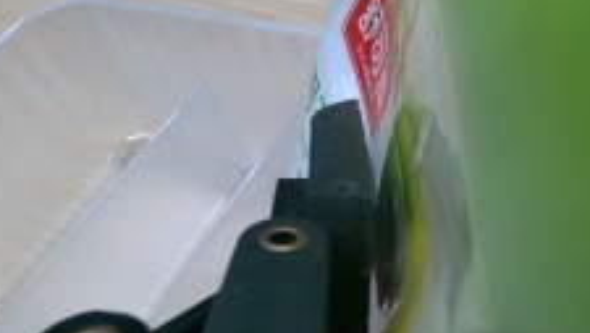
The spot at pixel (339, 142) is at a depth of 0.091 m.
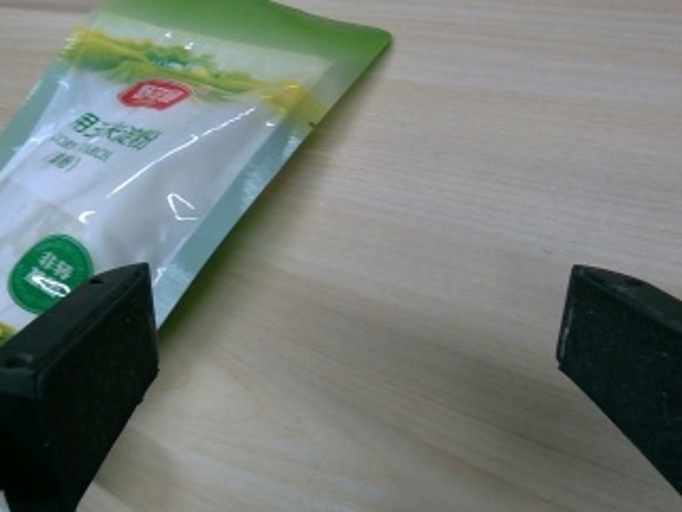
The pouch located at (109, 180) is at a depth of 0.156 m.
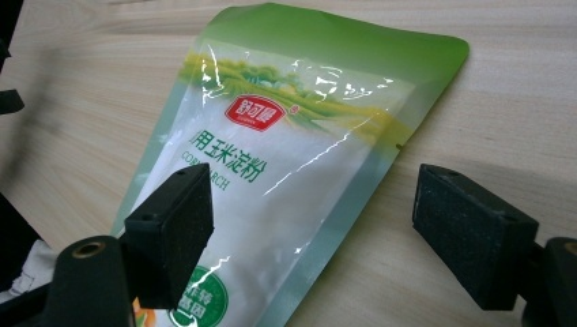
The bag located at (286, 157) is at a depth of 0.128 m.
